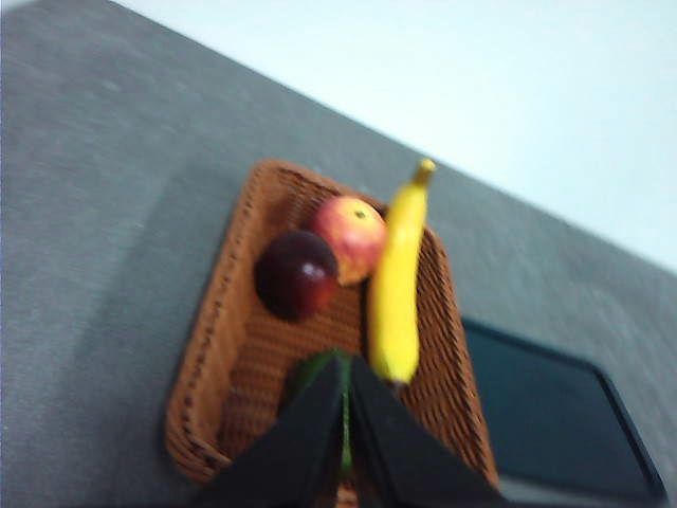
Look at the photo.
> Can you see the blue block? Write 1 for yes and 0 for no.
0
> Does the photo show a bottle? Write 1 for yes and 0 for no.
0
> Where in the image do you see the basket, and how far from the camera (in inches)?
column 217, row 361, 11.1 in
